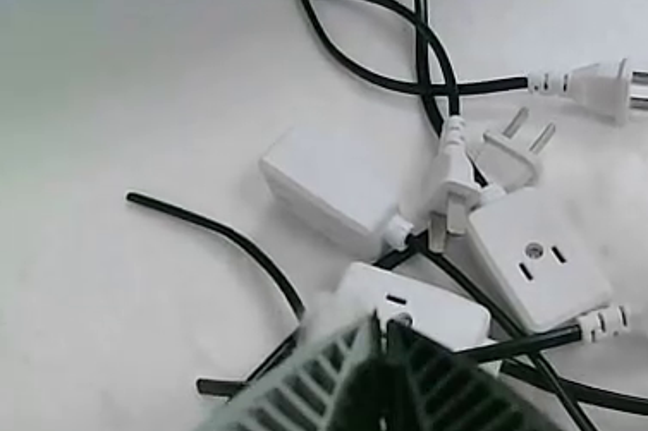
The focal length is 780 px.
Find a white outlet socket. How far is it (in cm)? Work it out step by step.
Location: (526, 246)
Endpoints: (498, 200), (575, 316)
Apparent size = √((575 − 498)² + (316 − 200)²) = 139 px
Actual size ≈ 4.1 cm
Depth = focal length × actual size / apparent size = 780 × 4.1 / 139 = 23.0 cm
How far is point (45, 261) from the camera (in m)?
0.257
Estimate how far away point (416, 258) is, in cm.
24.5
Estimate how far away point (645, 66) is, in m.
0.270
